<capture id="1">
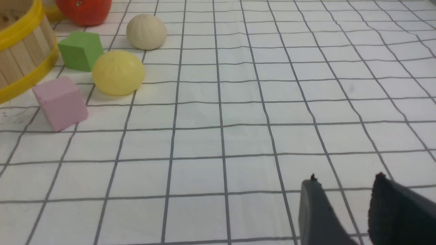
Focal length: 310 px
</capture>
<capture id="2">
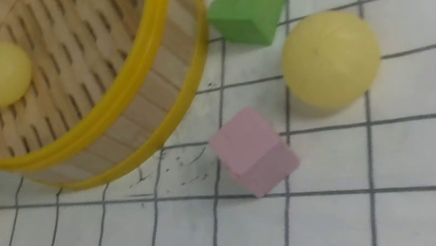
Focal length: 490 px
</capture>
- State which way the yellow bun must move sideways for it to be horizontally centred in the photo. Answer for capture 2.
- Left.
